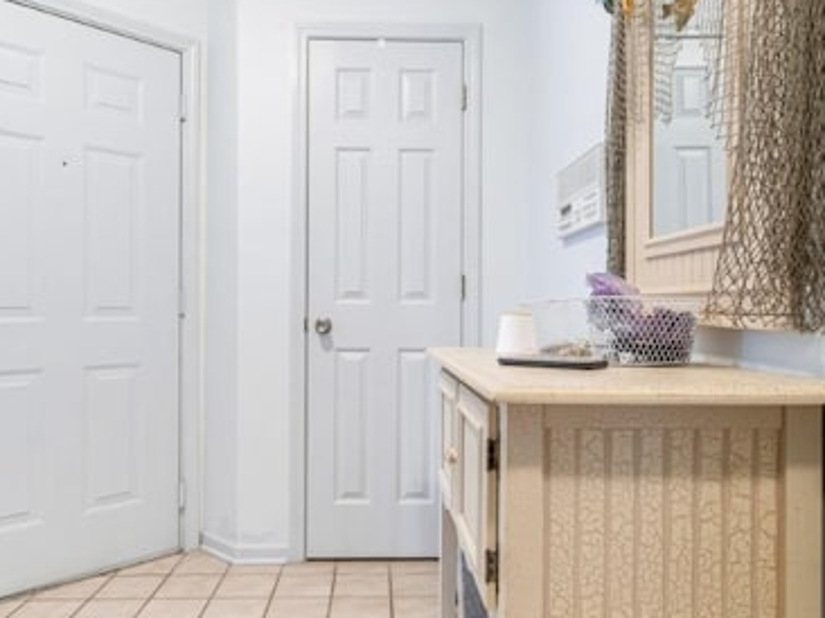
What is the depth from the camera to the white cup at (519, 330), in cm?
115.5
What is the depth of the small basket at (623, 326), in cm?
111.2
